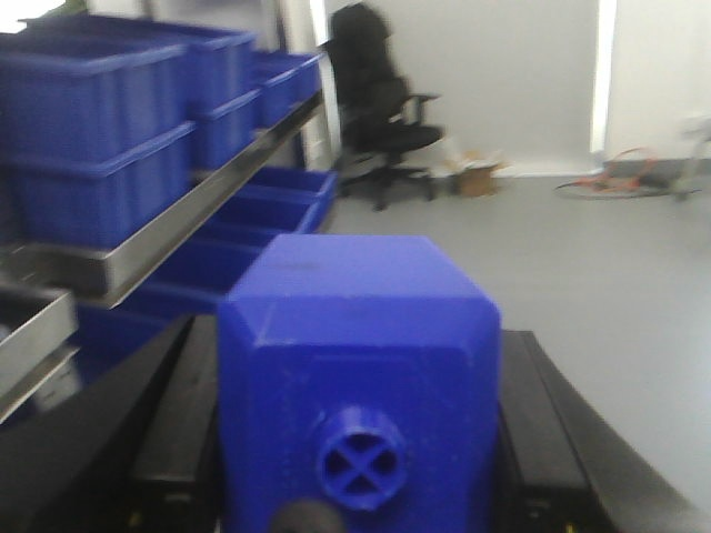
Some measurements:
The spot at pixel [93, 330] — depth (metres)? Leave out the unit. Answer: 1.44
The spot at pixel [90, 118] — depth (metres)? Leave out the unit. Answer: 0.88
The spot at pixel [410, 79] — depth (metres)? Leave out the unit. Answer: 3.52
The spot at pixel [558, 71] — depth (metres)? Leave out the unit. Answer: 3.32
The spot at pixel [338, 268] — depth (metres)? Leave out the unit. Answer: 0.10
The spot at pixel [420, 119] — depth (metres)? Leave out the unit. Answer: 3.42
